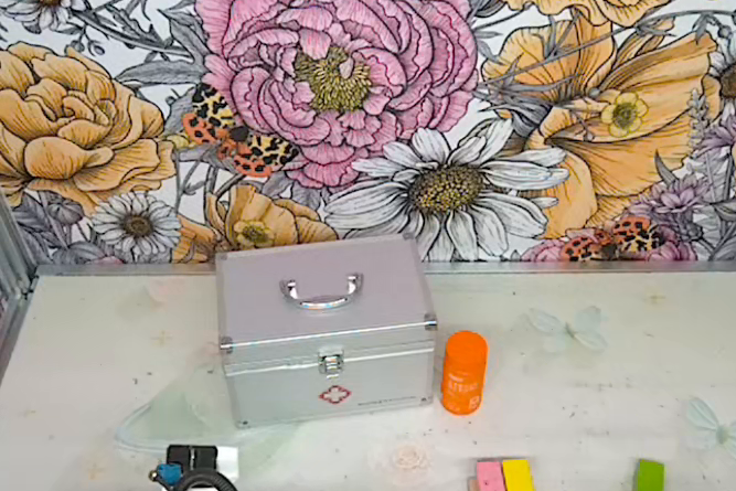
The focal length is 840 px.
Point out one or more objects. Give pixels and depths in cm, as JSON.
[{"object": "silver aluminium case", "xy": [321, 330], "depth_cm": 98.0}]
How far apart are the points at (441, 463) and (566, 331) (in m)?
0.283
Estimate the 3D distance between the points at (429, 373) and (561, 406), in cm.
18.9
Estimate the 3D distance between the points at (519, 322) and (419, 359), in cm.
22.9
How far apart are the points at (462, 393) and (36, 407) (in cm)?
54.9
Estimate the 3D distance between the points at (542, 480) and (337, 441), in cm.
25.7
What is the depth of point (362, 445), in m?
1.050
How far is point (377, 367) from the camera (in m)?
0.997
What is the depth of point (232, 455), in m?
0.638
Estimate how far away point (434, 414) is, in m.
1.083
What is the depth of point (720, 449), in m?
1.046
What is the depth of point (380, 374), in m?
1.008
